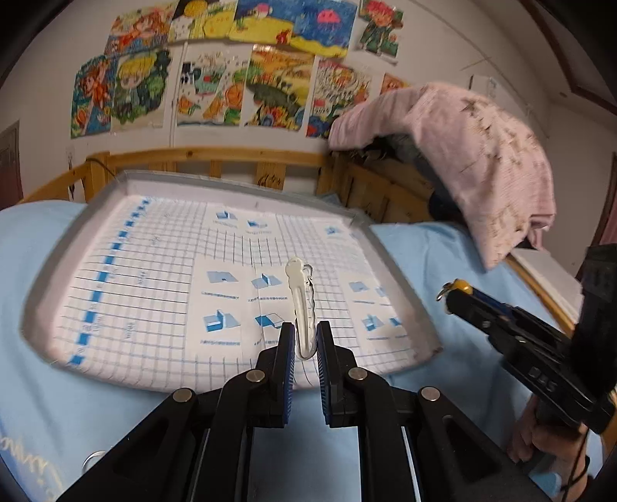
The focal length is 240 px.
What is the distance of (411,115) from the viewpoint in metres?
0.405

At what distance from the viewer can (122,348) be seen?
12.9cm

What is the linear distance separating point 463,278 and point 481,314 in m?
0.202

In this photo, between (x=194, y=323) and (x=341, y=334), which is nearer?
(x=194, y=323)

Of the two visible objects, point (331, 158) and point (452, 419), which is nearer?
point (452, 419)

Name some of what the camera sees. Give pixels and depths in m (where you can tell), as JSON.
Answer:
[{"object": "grey tray", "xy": [405, 294], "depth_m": 0.258}, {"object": "white hair clip", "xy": [303, 297], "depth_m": 0.132}, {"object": "bed", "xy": [58, 417]}]

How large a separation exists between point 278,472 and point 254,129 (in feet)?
3.312

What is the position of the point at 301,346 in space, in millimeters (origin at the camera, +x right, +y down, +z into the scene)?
(-2, 41, 122)

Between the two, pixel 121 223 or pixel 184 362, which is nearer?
pixel 184 362

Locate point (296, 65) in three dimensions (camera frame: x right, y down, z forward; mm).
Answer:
(-33, -815, 690)

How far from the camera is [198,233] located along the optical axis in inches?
9.29

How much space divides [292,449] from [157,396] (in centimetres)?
10.0

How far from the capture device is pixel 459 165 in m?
0.356

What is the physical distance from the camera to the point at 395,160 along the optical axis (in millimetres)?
667

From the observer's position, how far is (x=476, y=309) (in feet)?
0.430

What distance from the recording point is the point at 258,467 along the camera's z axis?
0.114m

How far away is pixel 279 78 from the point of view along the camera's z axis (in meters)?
0.711

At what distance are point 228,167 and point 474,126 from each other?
2.792 feet
